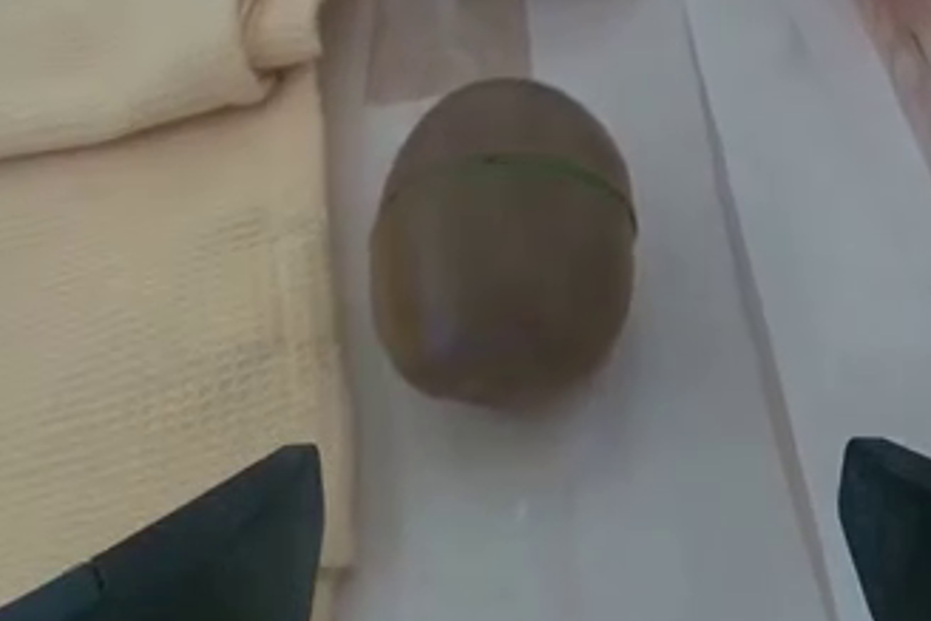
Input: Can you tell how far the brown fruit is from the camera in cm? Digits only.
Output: 16.1
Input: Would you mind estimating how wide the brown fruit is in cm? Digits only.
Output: 4.8
